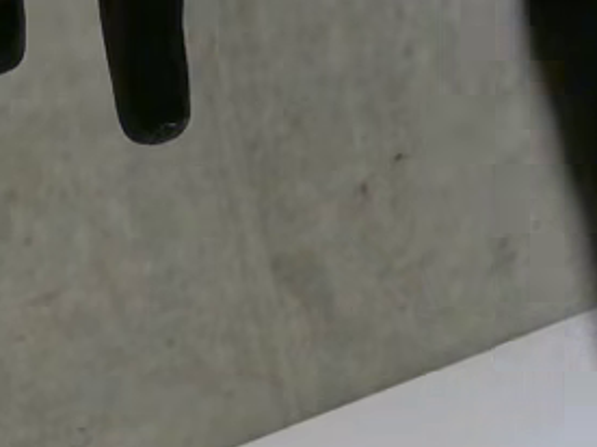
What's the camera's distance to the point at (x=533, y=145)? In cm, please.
73.9 centimeters
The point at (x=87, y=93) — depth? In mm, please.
561 millimeters
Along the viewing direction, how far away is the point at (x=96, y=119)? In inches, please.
22.2 inches
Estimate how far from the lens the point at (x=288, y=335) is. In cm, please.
62.4 centimeters
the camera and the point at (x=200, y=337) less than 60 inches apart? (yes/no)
Yes
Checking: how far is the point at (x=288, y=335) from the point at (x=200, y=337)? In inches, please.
2.7 inches
